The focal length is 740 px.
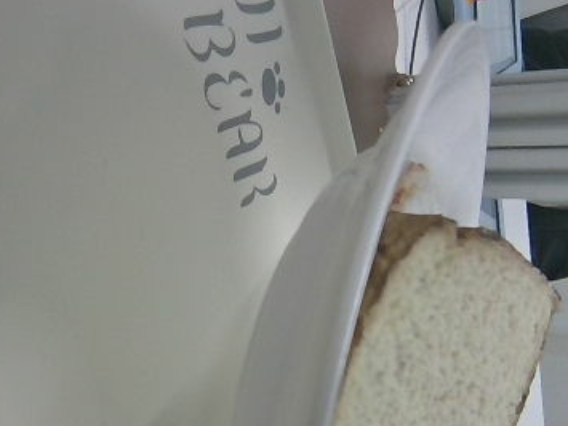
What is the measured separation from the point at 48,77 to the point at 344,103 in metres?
0.172

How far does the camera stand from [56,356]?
20.8 cm

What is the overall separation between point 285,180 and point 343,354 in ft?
0.621

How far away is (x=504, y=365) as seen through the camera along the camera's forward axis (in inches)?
6.51

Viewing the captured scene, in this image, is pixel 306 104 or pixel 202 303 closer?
pixel 202 303

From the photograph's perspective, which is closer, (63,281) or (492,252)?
(492,252)

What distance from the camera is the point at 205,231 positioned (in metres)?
0.271

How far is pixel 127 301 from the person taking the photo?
0.769 feet

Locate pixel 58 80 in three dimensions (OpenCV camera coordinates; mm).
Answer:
(-63, -37, 207)

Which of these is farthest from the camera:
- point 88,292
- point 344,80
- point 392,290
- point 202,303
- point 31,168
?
point 344,80

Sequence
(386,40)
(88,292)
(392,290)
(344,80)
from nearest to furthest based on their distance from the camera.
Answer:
(392,290) → (88,292) → (344,80) → (386,40)

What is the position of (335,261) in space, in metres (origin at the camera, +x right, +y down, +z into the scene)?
(0.010, 0.010, 0.146)

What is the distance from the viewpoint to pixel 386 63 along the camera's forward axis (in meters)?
0.421

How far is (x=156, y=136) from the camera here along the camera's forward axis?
0.803 feet

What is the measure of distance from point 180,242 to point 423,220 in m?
0.124

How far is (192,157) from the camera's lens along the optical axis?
26.3 centimetres

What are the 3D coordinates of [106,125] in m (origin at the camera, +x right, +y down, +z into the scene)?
(-0.054, -0.027, 0.224)

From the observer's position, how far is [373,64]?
404 millimetres

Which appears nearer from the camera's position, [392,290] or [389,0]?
[392,290]

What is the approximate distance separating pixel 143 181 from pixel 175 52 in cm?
4.7

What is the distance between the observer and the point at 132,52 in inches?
9.22

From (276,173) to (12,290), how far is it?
144 mm

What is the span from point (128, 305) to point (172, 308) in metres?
0.023
